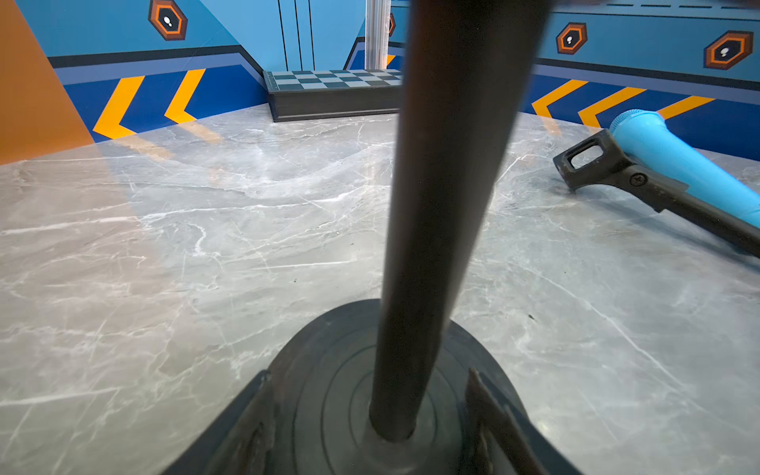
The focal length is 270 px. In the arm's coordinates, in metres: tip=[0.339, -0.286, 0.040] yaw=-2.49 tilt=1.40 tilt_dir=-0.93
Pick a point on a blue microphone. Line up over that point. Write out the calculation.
Blue microphone: pixel (678, 165)
Where the gripper would land: (368, 420)
Error right in the picture ≈ 0.312 m
Error up in the picture ≈ 0.206 m
Picture right, in the arm's axes = (cos(yaw), sin(yaw)) = (cos(-2.49), sin(-2.49)) = (-0.795, -0.606)
Picture up, in the arm's axes = (-sin(yaw), cos(yaw)) = (0.606, -0.795)
Move = error right * picture right + error up * picture up = 0.312 * (-0.795, -0.606) + 0.206 * (0.606, -0.795) = (-0.123, -0.353) m
Goal = tip + move = (0.339, -0.286) + (-0.123, -0.353) = (0.216, -0.639) m
Length of the move = sqrt((-0.123)^2 + (-0.353)^2) = 0.374 m
Lined up already (within 0.02 m)? 0.374 >= 0.02, so no
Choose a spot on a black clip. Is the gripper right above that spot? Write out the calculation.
Black clip: pixel (608, 165)
Where the gripper would land: (368, 420)
Error right in the picture ≈ 0.211 m
Error up in the picture ≈ 0.176 m
Picture right, in the arm's axes = (cos(yaw), sin(yaw)) = (cos(-2.49), sin(-2.49)) = (-0.795, -0.606)
Picture up, in the arm's axes = (-sin(yaw), cos(yaw)) = (0.606, -0.795)
Move = error right * picture right + error up * picture up = 0.211 * (-0.795, -0.606) + 0.176 * (0.606, -0.795) = (-0.061, -0.268) m
Goal = tip + move = (0.339, -0.286) + (-0.061, -0.268) = (0.278, -0.554) m
Length of the move = sqrt((-0.061)^2 + (-0.268)^2) = 0.275 m
Lined up (within 0.02 m)? 0.275 >= 0.02, so no
